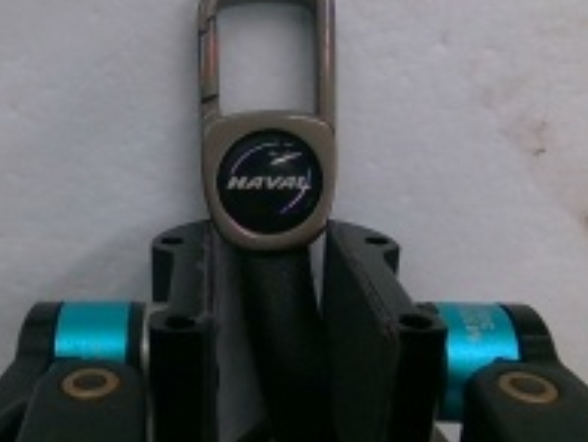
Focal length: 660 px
distance from camera to the keychain near x=266, y=141? No need to be exact.
9 centimeters.
What's the distance to the point at x=565, y=288 from the camera position? No need to be exact.
12 centimeters.
how far away is the point at x=290, y=13 from the camera in this shot
No need to be exact.
11 centimeters.
depth of the point at x=129, y=25
No need to be exact.
10 centimeters.
distance camera the point at x=370, y=397
No need to be exact.
8 centimeters.
Find the depth of the point at x=330, y=248. No need to be exact.
9 centimeters.
